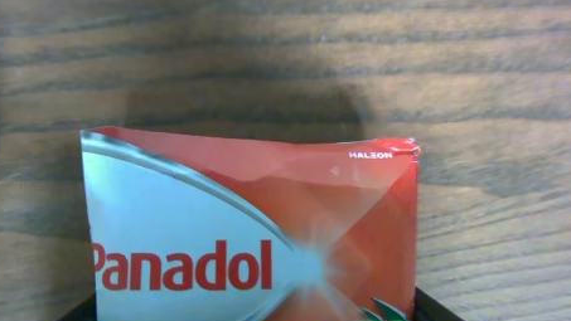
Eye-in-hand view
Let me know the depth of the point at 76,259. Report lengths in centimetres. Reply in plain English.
Relative to the camera, the point at 76,259 sits at a depth of 10.6 centimetres.
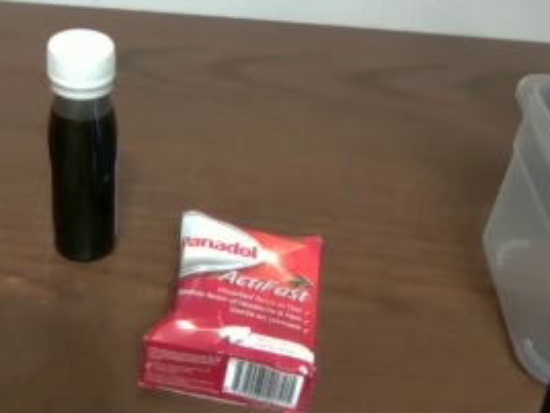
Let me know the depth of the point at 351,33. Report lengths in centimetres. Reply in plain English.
Relative to the camera, the point at 351,33 sits at a depth of 59.6 centimetres.
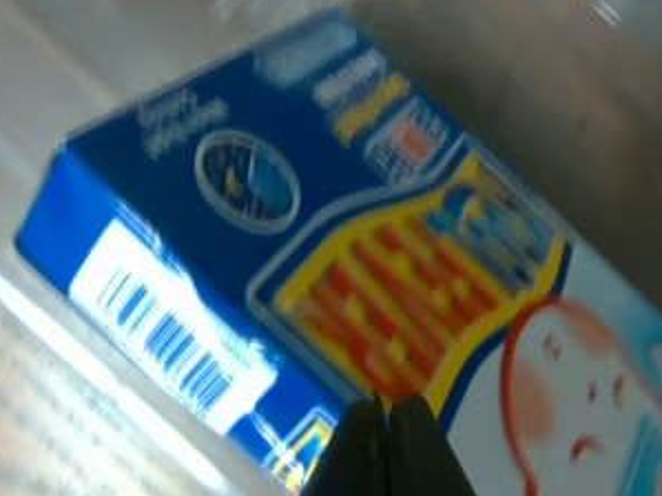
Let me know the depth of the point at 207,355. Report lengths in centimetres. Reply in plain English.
Relative to the camera, the point at 207,355 sits at a depth of 11.4 centimetres.
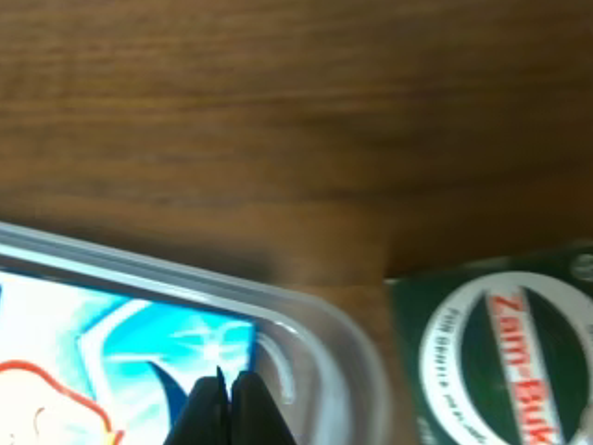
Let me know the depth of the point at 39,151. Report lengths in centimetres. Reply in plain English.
Relative to the camera, the point at 39,151 sits at a depth of 22.2 centimetres.
